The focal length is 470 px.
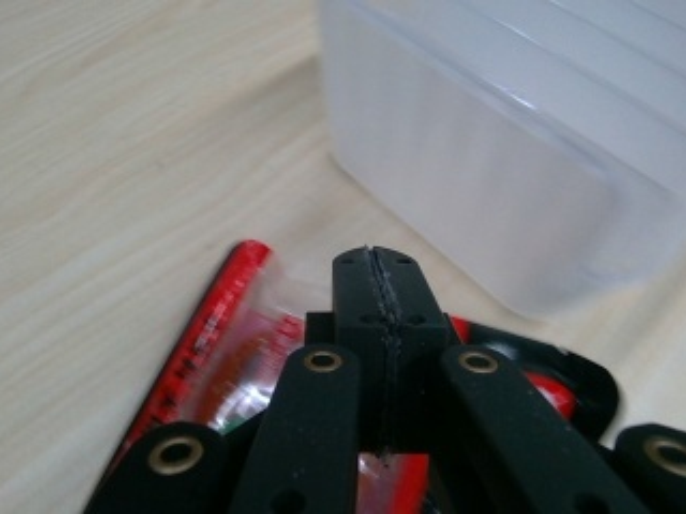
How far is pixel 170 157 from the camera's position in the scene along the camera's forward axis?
0.725 feet

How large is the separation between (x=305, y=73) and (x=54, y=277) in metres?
0.160

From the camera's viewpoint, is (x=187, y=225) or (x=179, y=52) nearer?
(x=187, y=225)

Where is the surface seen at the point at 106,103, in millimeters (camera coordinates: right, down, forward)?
(-123, -80, 237)

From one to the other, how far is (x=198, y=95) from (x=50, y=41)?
0.332ft

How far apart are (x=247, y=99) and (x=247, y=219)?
76mm

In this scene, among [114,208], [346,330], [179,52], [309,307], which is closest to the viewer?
[346,330]

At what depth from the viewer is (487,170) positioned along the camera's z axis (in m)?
0.140

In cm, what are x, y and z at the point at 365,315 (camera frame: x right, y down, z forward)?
(0.4, 1.0, 8.1)

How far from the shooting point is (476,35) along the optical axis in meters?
0.213

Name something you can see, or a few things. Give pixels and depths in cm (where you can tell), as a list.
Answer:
- clear plastic tub [562, 138]
- red packet [219, 343]: 17.2 cm

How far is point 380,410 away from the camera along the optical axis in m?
0.079

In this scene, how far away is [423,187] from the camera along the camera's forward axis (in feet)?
0.570

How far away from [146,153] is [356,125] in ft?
0.355

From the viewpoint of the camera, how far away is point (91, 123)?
23.0 cm

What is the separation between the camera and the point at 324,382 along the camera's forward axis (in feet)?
0.217

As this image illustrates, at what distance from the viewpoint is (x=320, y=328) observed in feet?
0.292

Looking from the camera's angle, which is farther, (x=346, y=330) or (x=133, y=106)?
(x=133, y=106)
